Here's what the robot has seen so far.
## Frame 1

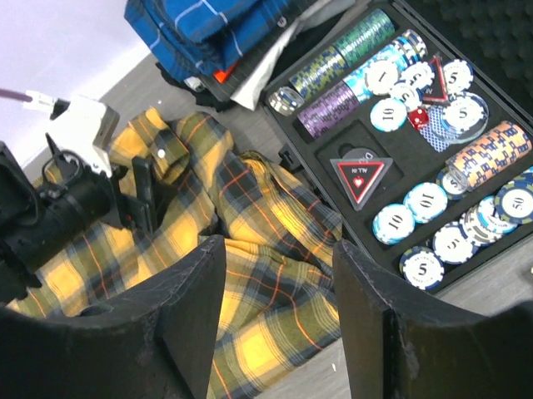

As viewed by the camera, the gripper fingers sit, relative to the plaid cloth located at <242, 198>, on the right.
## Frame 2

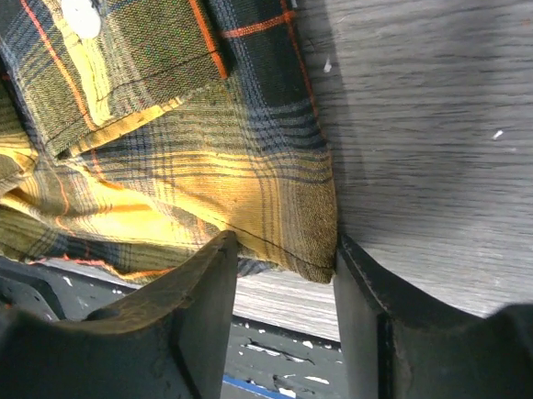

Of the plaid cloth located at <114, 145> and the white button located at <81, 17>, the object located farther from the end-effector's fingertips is the white button.
